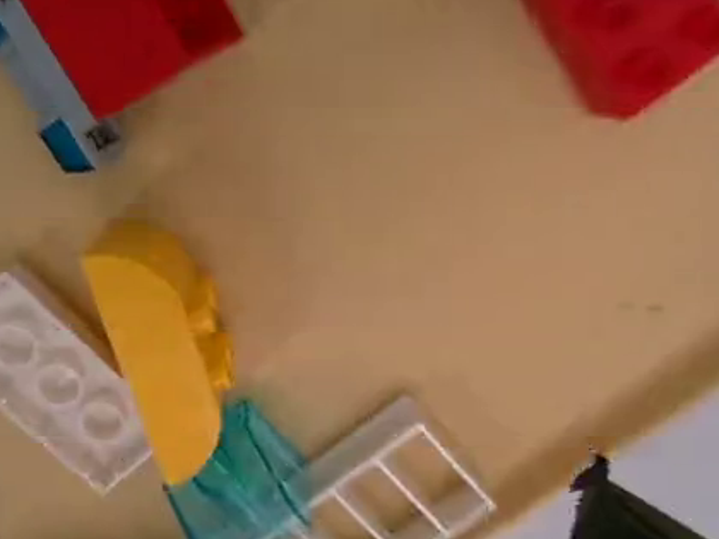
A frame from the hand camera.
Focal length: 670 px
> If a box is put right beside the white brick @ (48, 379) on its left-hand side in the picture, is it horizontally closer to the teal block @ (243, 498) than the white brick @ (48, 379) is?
No.
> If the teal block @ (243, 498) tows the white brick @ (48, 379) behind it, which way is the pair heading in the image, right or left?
Right.
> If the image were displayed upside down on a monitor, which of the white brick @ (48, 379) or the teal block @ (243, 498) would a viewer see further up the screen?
The teal block.
